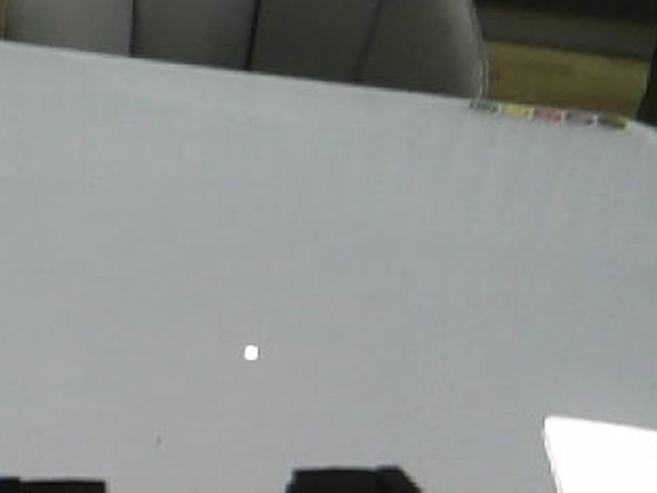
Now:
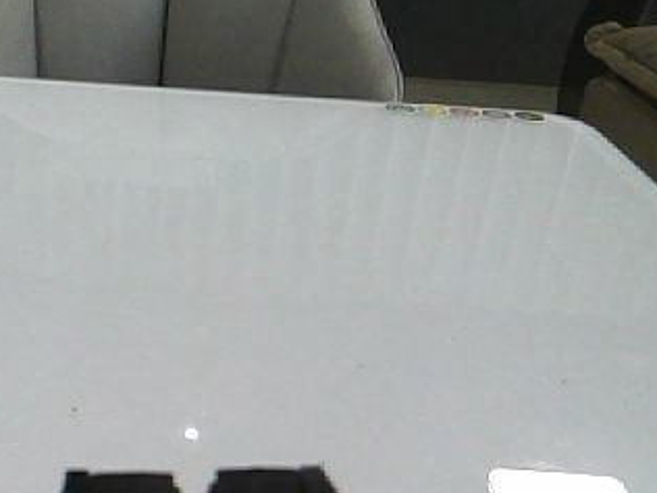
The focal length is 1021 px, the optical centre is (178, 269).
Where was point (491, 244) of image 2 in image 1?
[558, 277]
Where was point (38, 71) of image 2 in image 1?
[133, 41]
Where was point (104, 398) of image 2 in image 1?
[187, 430]
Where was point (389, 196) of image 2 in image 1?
[465, 215]
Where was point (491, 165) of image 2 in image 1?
[569, 181]
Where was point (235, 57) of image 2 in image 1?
[327, 34]
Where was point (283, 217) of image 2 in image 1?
[361, 235]
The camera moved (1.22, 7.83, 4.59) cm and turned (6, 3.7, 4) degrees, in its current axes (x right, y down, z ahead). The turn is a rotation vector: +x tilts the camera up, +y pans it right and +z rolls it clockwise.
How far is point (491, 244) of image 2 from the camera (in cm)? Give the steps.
Same point in image 1: (558, 277)
Lens distortion: small
Without the rotation = (558, 277) rotated by (-6, -3.7, -4) degrees = (490, 359)
Disparity in y = 359 - 244 = 115 px
Pixels from centre = 359 - 269 = 90 px
Depth = (focal length * move down - pixels from centre * move ahead) / disparity = (1021 * 7.83 - 90 * 4.59) / 115 = (7994.43 - 413.1) / 115 = 7581.33 / 115 = 65.9 cm
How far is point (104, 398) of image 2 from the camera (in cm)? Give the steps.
Same point in image 1: (187, 430)
Lens distortion: small
Without the rotation = (187, 430) rotated by (-6, -3.7, -4) degrees = (136, 543)
Disparity in y = 543 - 398 = 145 px
Pixels from centre = 543 - 269 = 274 px
Depth = (focal length * move down - pixels from centre * move ahead) / disparity = (1021 * 7.83 - 274 * 4.59) / 145 = (7994.43 - 1257.66) / 145 = 6736.77 / 145 = 46.5 cm
